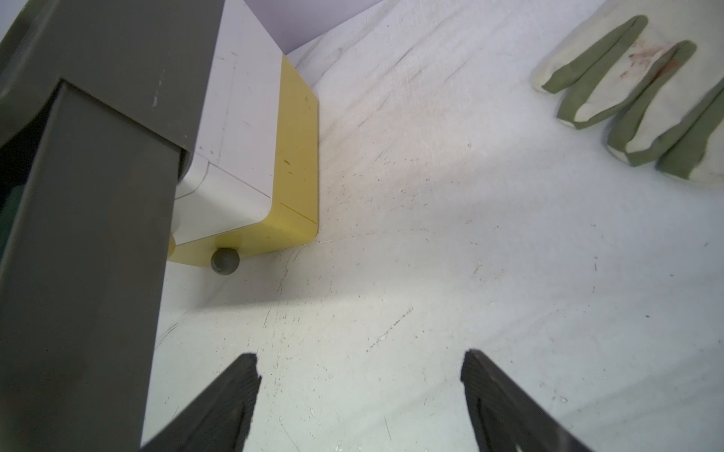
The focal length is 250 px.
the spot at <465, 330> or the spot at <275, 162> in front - the spot at <465, 330>
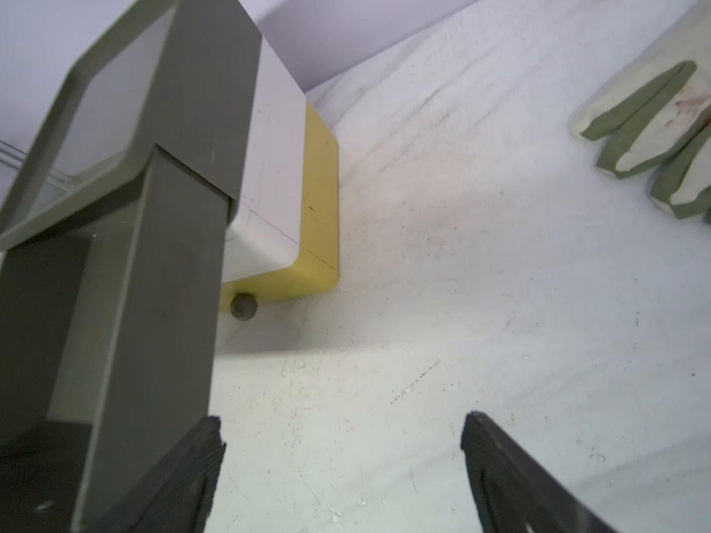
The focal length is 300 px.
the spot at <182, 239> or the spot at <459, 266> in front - the spot at <182, 239>
